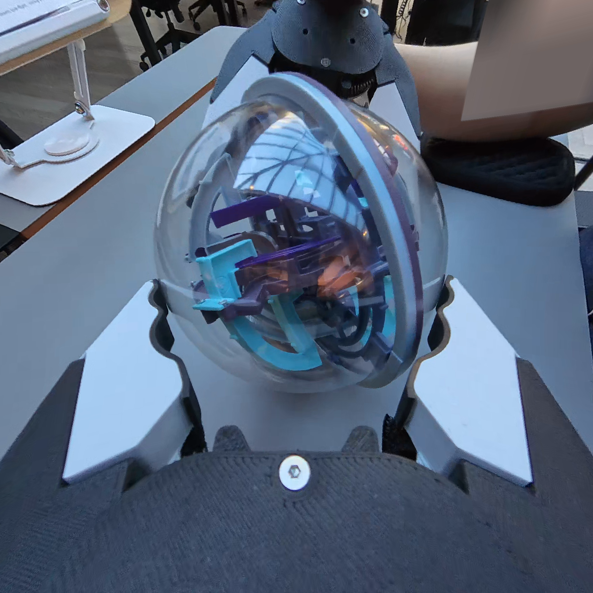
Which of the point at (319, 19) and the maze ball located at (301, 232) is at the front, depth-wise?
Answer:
The maze ball located at (301, 232).
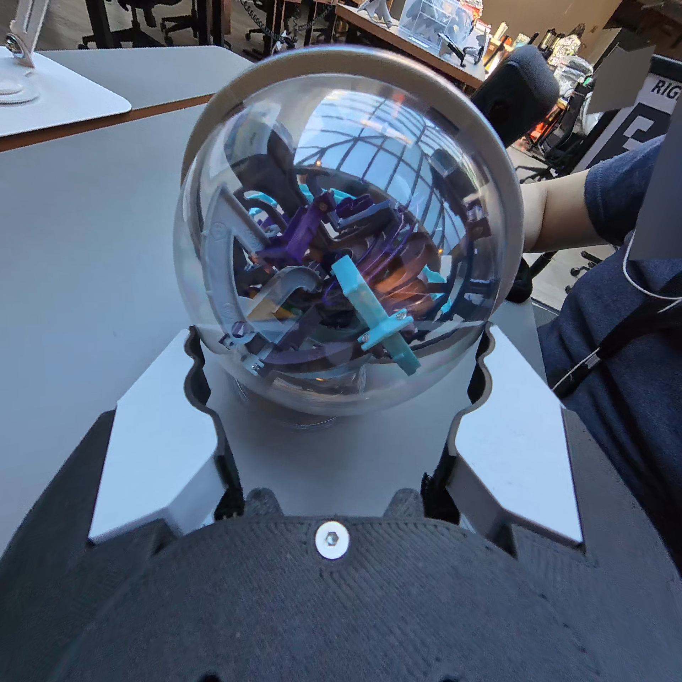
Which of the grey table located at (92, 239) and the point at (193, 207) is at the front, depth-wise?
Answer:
The point at (193, 207).
